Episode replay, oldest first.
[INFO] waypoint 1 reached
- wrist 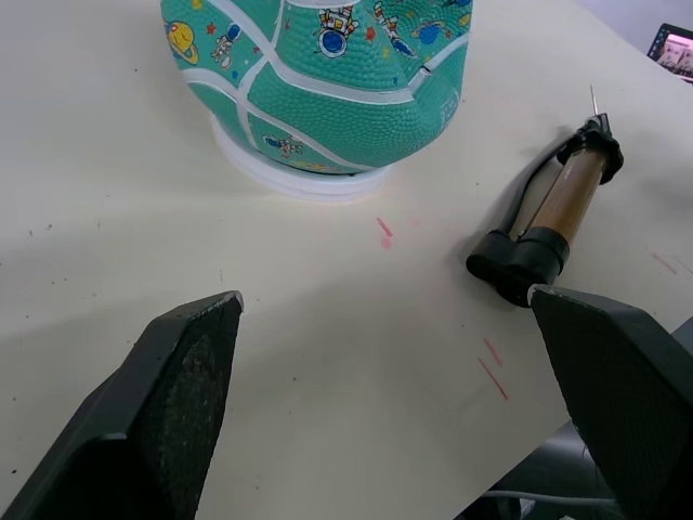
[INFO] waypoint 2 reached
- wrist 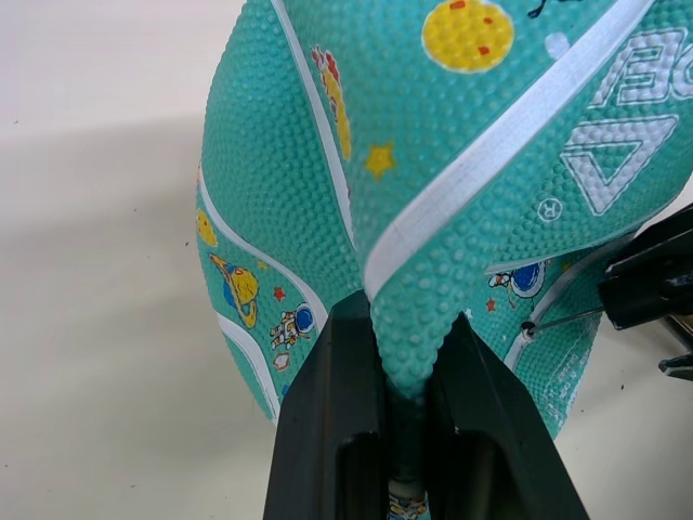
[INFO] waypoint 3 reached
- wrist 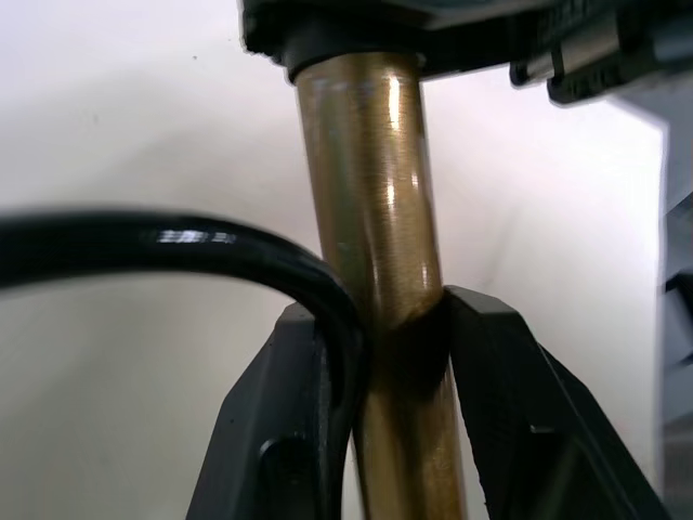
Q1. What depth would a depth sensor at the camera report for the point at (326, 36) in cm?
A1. 7.8

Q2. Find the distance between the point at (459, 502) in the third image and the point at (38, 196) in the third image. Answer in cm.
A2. 21.4

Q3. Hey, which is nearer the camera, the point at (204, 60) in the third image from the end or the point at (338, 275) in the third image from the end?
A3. point at (204, 60) in the third image from the end

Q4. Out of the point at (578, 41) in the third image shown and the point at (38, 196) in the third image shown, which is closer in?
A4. point at (578, 41) in the third image shown

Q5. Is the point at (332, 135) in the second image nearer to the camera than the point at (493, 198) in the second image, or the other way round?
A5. point at (493, 198) in the second image

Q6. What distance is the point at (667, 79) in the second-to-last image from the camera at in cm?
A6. 8.6

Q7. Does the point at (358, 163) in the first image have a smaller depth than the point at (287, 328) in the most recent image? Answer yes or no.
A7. No.

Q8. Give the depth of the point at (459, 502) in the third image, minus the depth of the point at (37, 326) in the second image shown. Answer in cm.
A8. -8.7

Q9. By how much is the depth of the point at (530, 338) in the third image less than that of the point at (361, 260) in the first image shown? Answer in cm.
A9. 15.0

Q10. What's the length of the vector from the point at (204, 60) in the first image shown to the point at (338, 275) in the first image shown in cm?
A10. 11.2

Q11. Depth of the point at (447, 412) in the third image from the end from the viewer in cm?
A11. 18.3

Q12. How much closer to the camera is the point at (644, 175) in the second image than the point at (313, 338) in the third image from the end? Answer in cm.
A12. 8.8

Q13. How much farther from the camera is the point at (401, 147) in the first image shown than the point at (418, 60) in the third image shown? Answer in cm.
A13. 10.5

